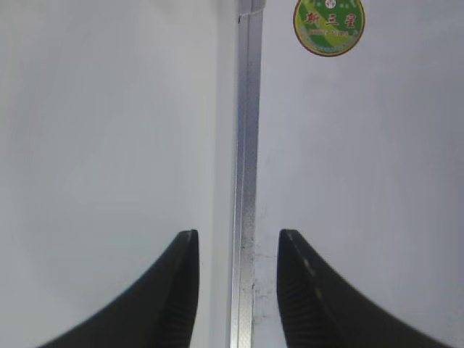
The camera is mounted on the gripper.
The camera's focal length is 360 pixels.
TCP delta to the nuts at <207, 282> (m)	not in view
